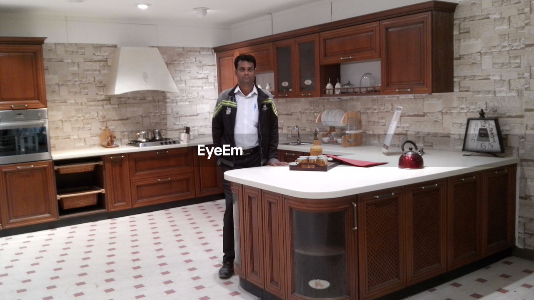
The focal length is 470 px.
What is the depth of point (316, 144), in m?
3.592
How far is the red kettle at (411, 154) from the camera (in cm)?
341.0
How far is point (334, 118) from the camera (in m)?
5.547
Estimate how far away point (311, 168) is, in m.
3.420
